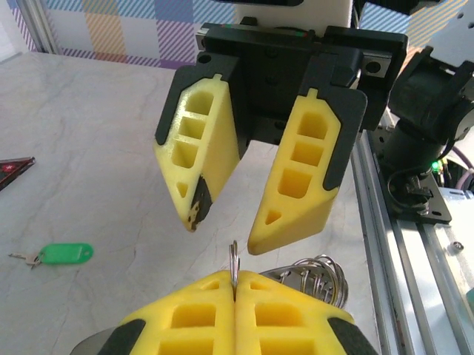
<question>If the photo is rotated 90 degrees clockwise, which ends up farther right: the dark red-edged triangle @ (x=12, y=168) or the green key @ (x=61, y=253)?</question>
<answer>The dark red-edged triangle.</answer>
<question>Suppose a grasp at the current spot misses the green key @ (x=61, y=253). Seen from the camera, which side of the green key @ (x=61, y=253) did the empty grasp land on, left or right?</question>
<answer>Right.</answer>
